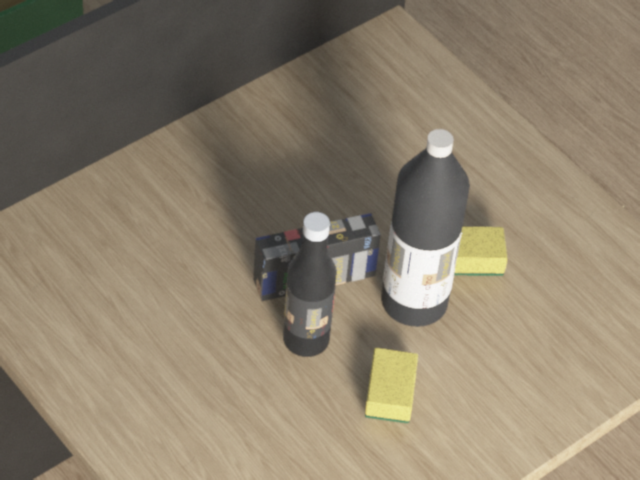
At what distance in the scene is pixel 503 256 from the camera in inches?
97.14

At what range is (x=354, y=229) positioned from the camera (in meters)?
2.415

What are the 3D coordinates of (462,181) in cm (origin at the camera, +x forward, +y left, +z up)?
(226.1, -17.0, 7.0)

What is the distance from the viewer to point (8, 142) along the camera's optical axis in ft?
7.963

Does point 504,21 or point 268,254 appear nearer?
point 268,254

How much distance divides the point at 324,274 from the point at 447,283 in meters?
0.190

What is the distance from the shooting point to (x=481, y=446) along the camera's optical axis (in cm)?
232.2

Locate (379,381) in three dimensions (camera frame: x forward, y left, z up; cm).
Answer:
(233.3, -7.3, -17.4)

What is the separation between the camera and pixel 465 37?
373.0 centimetres

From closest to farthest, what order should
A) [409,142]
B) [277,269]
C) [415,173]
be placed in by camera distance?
[415,173], [277,269], [409,142]

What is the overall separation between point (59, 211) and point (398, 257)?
1.575 feet

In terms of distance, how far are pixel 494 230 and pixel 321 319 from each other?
0.299 metres

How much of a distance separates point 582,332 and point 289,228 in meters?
0.411

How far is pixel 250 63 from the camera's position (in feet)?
8.723

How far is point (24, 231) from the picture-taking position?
249.3 centimetres

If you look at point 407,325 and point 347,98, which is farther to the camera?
point 347,98

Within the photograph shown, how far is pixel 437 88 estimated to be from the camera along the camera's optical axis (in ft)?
8.869
